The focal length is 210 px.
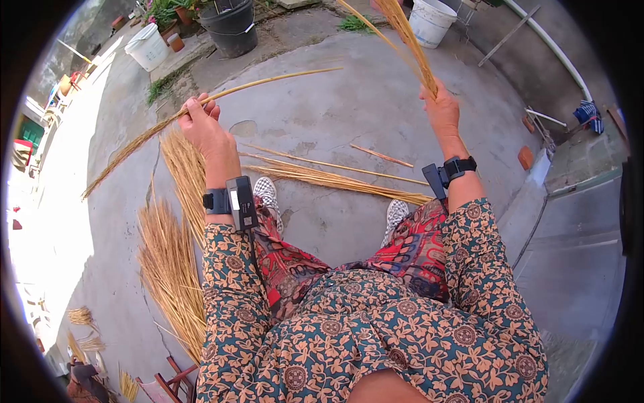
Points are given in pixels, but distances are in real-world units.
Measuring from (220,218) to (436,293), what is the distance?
413mm

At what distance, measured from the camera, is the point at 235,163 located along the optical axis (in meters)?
0.284

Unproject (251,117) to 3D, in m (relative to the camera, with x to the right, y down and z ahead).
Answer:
(-0.324, -0.430, 0.855)

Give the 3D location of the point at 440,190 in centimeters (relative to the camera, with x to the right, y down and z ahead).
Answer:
(22.2, -3.7, 34.2)

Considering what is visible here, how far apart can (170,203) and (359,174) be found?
862 mm

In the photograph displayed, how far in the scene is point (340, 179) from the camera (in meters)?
0.795

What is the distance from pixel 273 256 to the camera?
373 mm

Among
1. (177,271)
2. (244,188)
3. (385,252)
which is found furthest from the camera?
(177,271)

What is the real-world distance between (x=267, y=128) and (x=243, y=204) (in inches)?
27.91

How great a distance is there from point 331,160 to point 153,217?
87.7 centimetres

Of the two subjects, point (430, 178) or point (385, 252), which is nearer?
point (430, 178)

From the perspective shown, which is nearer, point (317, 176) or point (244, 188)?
point (244, 188)

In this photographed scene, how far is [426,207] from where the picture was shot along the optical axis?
0.423 m

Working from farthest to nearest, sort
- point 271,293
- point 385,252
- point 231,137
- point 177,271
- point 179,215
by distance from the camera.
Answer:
point 179,215
point 177,271
point 385,252
point 271,293
point 231,137

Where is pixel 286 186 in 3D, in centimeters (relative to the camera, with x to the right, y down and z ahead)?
(-13.9, -9.2, 81.1)

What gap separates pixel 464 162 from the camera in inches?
11.38

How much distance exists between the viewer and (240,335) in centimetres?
20.7

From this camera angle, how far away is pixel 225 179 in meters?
0.264

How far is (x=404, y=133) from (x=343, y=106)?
312 millimetres

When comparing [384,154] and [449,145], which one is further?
[384,154]

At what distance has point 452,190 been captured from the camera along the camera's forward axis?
0.308 m

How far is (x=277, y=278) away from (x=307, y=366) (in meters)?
0.211

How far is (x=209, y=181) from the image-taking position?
10.20 inches
